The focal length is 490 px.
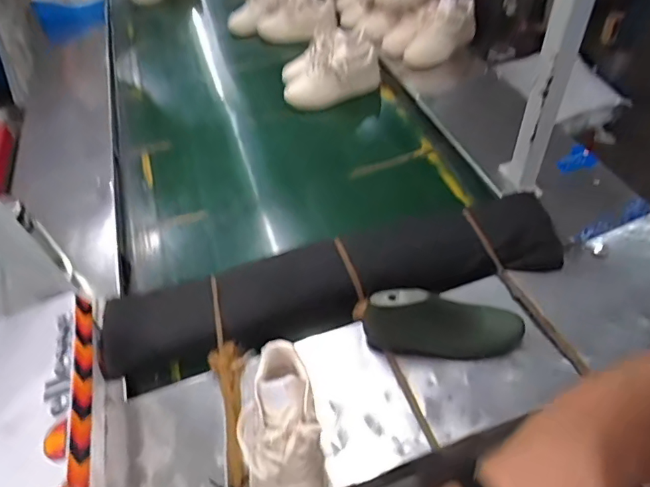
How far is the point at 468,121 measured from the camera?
3.900 feet

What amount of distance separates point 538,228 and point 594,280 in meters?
0.129

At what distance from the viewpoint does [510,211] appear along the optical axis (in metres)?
0.907

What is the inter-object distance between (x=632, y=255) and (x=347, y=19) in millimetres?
1056

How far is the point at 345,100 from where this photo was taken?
1.262 m

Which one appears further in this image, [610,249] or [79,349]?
[610,249]

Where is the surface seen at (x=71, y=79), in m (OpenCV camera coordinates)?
(-0.958, -0.623, 1.890)

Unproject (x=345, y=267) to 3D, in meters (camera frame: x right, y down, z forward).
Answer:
(0.036, 0.043, 0.864)

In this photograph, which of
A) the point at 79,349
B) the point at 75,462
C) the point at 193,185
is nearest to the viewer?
the point at 75,462

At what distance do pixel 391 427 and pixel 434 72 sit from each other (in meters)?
0.845

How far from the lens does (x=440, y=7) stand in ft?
3.897

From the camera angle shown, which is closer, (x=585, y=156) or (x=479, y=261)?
(x=479, y=261)

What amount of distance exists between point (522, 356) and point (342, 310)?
299 mm

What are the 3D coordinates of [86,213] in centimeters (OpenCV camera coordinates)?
(-55.6, -7.1, 116.4)

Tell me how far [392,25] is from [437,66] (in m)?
0.265

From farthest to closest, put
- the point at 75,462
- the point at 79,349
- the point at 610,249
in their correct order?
1. the point at 610,249
2. the point at 79,349
3. the point at 75,462

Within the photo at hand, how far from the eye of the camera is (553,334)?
2.510 ft

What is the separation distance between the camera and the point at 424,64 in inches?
48.50

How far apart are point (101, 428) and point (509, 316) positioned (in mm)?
652

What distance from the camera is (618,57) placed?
64.50 inches

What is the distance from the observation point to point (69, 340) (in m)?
0.724

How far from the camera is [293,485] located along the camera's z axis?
1.981 feet

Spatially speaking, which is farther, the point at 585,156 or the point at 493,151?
the point at 493,151
